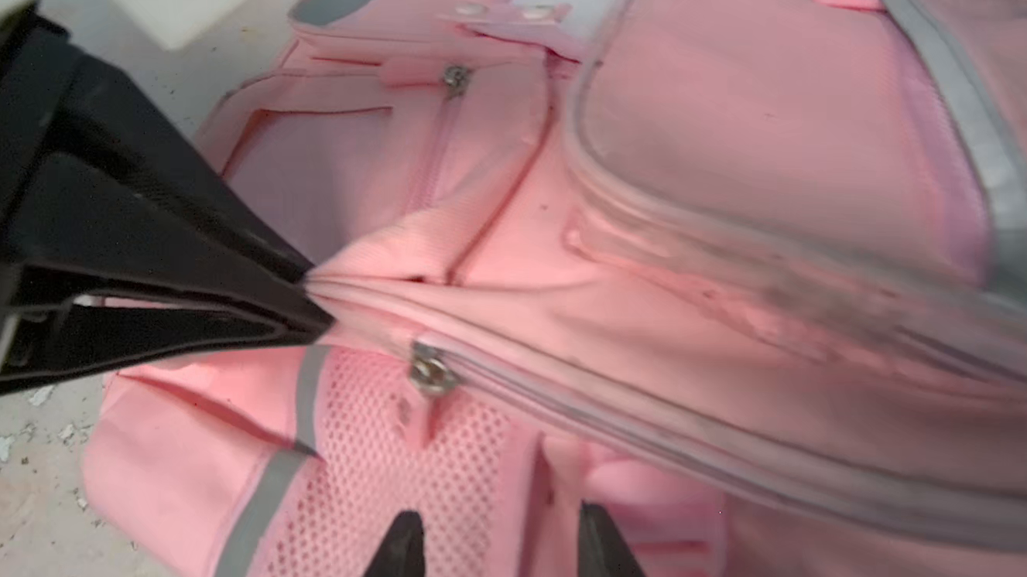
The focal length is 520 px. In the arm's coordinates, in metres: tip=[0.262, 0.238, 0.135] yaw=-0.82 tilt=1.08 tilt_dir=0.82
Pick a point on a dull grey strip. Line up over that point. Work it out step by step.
Dull grey strip: at (286, 462)
Going straight down, the gripper lands at: (506, 556)
Gap right in the picture: about -0.064 m
Gap up in the picture: about 0.024 m
Picture right, in the arm's axes = (cos(yaw), sin(yaw)) = (cos(-0.82), sin(-0.82)) = (0.682, -0.731)
Picture up, in the arm's axes = (-sin(yaw), cos(yaw)) = (0.731, 0.682)
Move = gap right * picture right + gap up * picture up = -0.064 * (0.682, -0.731) + 0.024 * (0.731, 0.682) = (-0.026, 0.063) m
New position = tip + move = (0.262, 0.238) + (-0.026, 0.063) = (0.236, 0.301) m
Length of the move = sqrt((-0.026)^2 + 0.063^2) = 0.068 m
Lined up to begin with (within 0.02 m)? 0.068 >= 0.02, so no
